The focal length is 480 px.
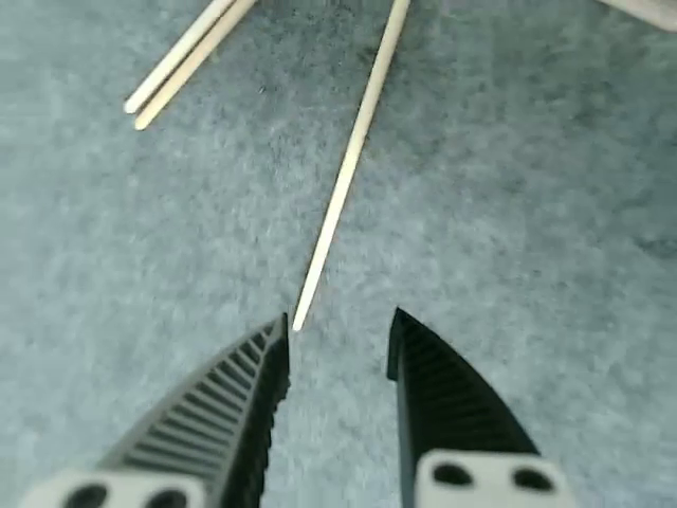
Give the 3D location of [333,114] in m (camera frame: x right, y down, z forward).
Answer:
(0.002, -0.059, 0.208)

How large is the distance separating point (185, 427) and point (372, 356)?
0.500ft

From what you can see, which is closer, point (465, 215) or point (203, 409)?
point (203, 409)

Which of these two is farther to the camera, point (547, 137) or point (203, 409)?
point (547, 137)

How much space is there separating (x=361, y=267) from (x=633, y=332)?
12.2 centimetres

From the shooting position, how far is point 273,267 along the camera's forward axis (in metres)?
0.232

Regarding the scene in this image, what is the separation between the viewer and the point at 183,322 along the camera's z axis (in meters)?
0.245

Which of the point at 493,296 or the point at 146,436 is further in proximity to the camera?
the point at 493,296

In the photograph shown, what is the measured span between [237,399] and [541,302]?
0.161m

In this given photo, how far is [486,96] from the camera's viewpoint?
18.9cm

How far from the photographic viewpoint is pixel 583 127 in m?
0.187

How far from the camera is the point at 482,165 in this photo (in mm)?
198

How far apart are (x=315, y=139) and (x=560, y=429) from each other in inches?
6.96

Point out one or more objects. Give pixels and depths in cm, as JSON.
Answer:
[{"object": "grey carpeted worktop", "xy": [529, 213], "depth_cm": 20.1}]

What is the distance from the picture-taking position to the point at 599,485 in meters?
0.237

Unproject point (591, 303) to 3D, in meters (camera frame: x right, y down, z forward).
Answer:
(0.114, 0.023, 0.210)

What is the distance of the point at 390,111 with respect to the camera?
19.7 centimetres

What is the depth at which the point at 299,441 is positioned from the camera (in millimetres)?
257
